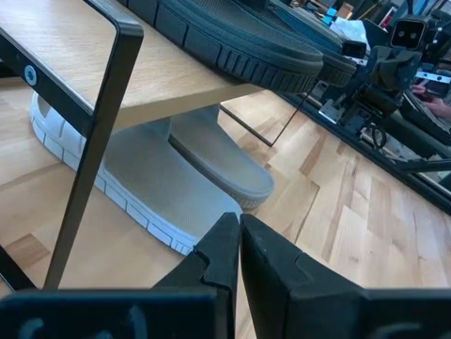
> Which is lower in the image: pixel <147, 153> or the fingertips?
the fingertips
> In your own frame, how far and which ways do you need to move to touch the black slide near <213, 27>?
left: 0.9 cm; up: 7.4 cm; forward: 10.0 cm
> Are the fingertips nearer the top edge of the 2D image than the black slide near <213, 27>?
no
